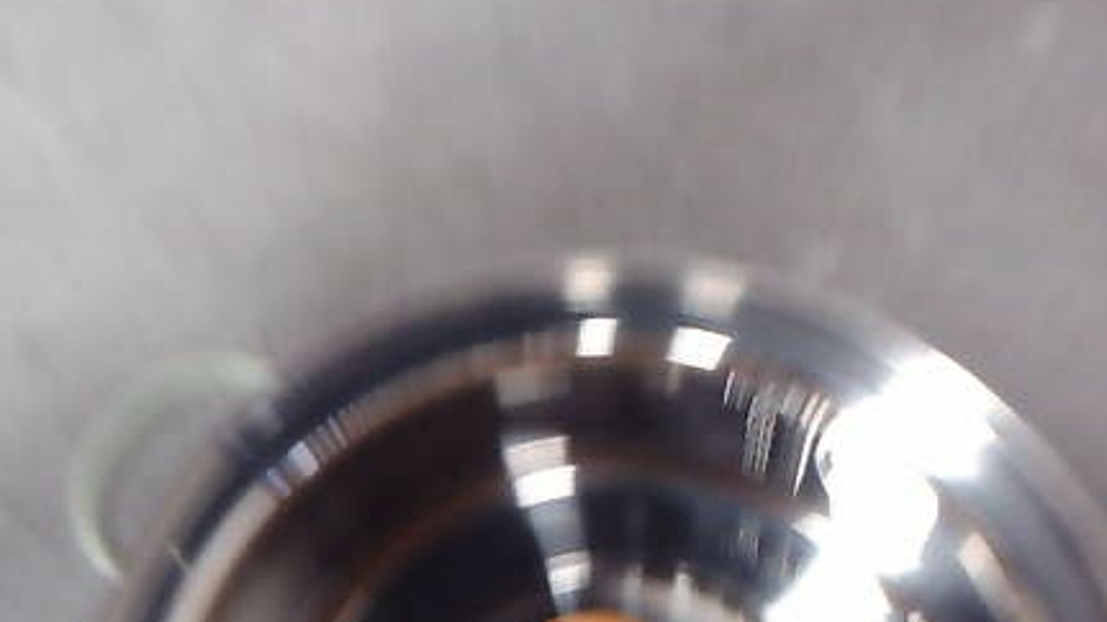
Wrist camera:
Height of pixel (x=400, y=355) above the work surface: 134 millimetres
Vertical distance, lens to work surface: 387 millimetres
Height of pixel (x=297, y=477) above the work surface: 121 millimetres
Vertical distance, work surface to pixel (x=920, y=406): 132 millimetres
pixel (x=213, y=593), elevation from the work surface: 120 millimetres
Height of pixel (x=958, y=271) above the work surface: 0 millimetres
